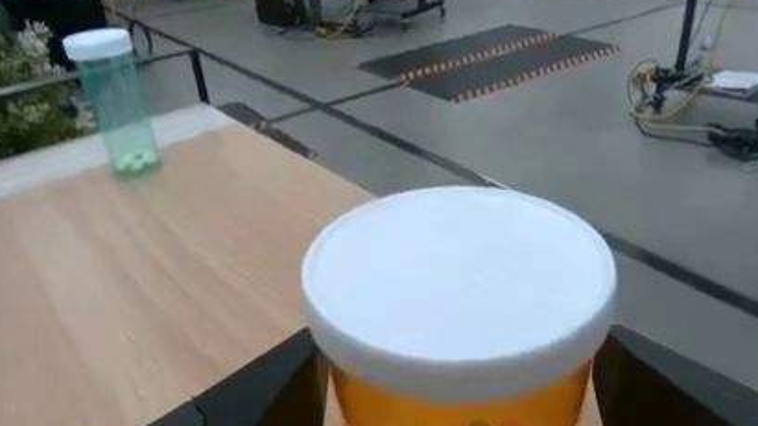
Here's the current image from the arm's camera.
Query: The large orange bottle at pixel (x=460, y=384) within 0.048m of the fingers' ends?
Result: yes
